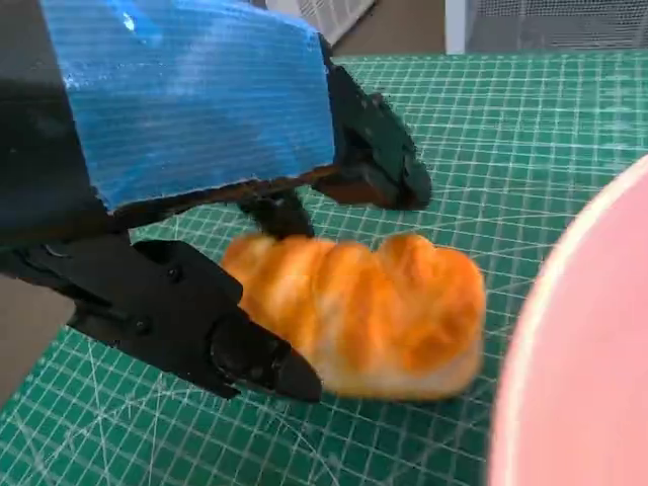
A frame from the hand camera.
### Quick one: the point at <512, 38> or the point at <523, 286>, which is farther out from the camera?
point at <512, 38>

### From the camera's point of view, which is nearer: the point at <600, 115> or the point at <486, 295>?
point at <486, 295>

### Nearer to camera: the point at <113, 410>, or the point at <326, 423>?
point at <326, 423>

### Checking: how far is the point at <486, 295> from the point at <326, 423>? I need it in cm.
8.7

